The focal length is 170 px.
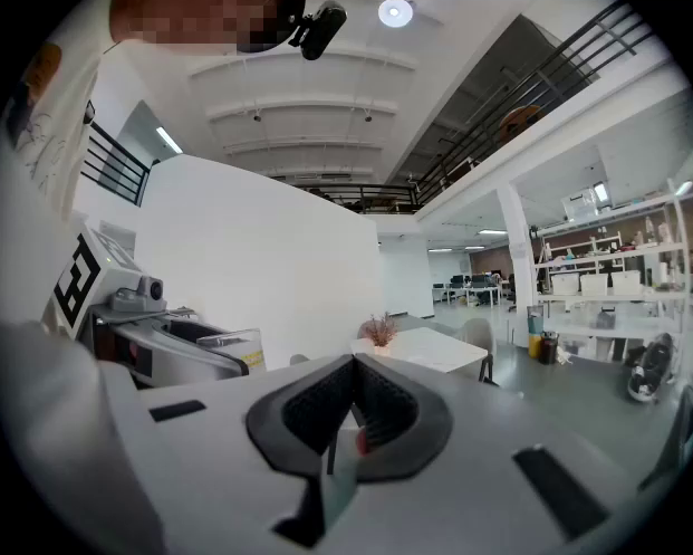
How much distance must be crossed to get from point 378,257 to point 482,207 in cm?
265.9

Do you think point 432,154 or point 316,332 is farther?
point 432,154

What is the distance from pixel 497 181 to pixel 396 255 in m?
3.569

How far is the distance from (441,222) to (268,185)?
3613 mm

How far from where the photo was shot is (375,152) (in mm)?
5463

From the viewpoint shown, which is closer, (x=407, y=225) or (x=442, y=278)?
(x=407, y=225)

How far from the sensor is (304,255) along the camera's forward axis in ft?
6.369

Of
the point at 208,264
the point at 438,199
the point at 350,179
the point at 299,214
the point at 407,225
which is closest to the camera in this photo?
the point at 208,264

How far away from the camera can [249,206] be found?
1812mm

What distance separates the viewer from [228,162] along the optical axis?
15.840ft

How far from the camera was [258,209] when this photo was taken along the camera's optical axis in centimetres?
184.5

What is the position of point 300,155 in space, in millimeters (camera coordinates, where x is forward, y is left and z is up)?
(5356, 1720, 4509)

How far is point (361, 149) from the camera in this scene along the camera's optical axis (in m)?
5.282

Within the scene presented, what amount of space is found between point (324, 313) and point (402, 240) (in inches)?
167.12

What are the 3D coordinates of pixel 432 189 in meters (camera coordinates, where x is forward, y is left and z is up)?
(3.958, -2.322, 2.393)

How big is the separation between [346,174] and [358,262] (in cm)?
593.1

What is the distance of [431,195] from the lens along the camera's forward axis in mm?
3975

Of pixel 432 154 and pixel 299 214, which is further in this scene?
pixel 432 154

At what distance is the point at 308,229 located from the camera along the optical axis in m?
2.005

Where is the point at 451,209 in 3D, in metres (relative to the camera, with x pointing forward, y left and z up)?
(2.879, -2.075, 1.350)

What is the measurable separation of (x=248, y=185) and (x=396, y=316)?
4.914 metres

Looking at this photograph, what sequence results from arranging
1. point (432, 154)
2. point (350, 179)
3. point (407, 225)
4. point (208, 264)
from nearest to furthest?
1. point (208, 264)
2. point (407, 225)
3. point (432, 154)
4. point (350, 179)

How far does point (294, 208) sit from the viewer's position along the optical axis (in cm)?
198.6
